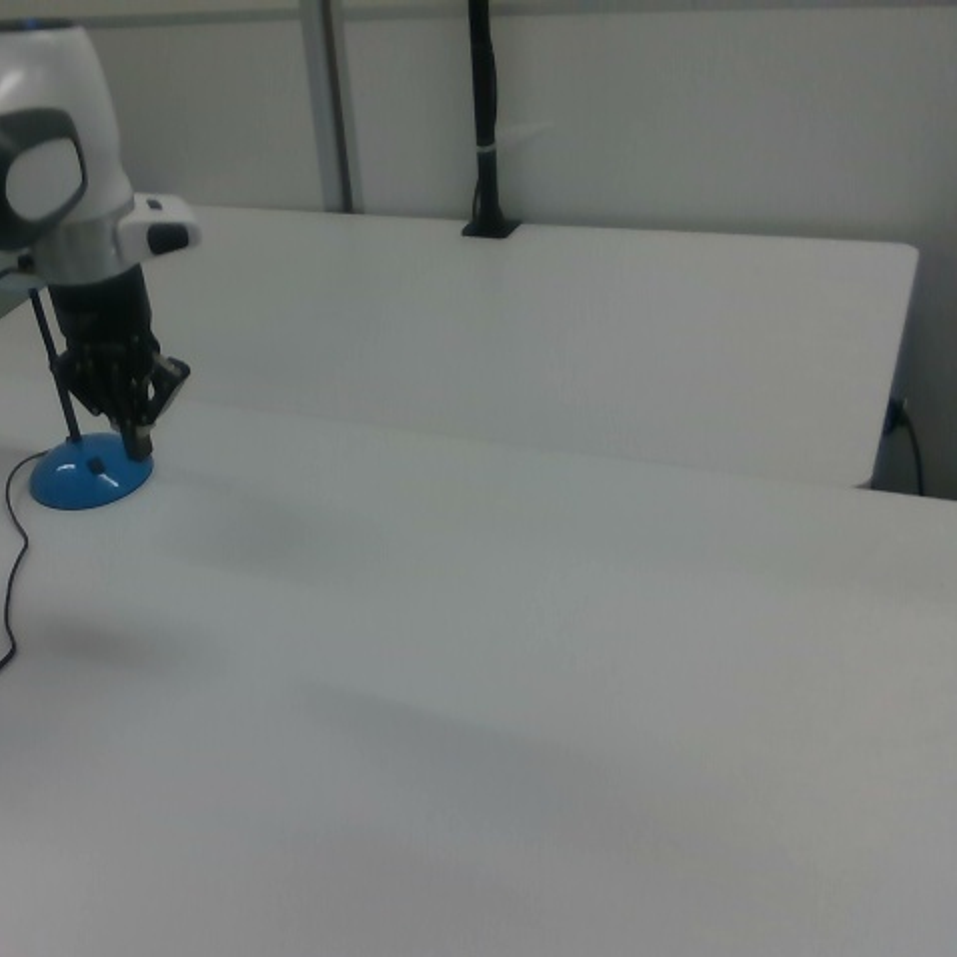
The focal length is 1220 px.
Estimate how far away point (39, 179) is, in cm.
81.5
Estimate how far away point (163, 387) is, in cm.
97.8
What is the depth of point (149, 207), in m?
0.935
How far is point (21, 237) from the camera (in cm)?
82.5
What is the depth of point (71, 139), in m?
0.835
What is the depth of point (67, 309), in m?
0.942
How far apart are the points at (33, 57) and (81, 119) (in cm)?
5.3
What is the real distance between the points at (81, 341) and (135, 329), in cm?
4.3
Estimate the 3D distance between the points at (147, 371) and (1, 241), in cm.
19.7
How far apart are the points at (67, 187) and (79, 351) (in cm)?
19.0
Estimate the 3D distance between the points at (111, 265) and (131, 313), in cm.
4.7
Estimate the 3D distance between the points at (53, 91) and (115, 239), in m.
0.119
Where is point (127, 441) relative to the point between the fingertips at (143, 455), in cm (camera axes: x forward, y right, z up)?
-1.8, -1.1, 1.2
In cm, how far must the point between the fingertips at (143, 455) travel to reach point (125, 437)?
2.8
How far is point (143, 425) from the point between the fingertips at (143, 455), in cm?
3.9
